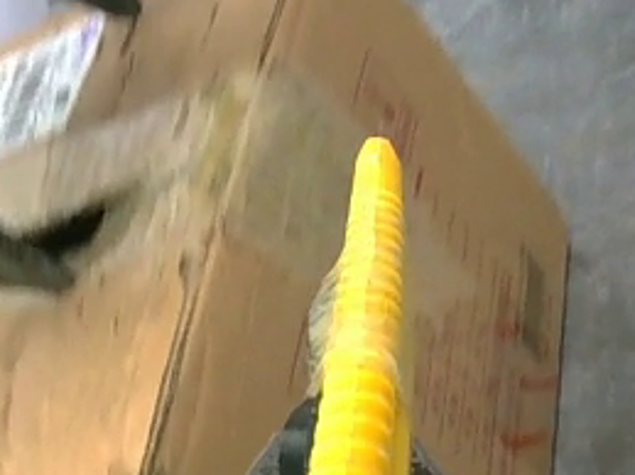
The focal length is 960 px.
**Question:** Order the point at (584, 155) and the point at (20, 363) by distance to the camera: which is closest? Tell me briefly.
**Answer:** Closer: the point at (20, 363)

**Question:** Is the point at (339, 3) at less than 20 cm from the camera?
**Answer:** no

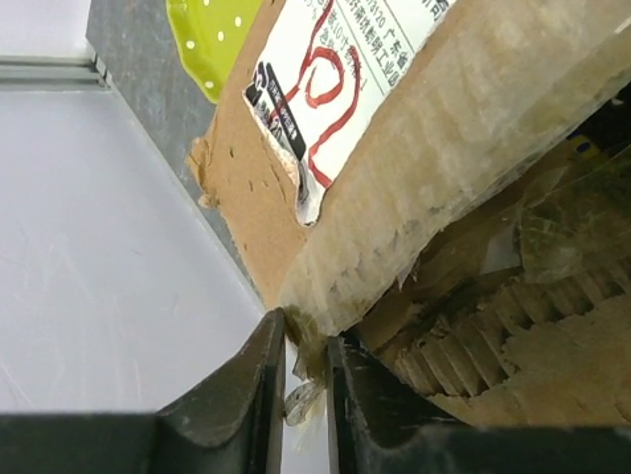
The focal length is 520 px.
**Question:** Order the point at (80, 24) and the point at (65, 317) by distance to the camera: which is closest? Tell me briefly.
**Answer:** Closer: the point at (65, 317)

**Question:** Is the point at (50, 388) at less than 90 cm from the camera?
**Answer:** yes

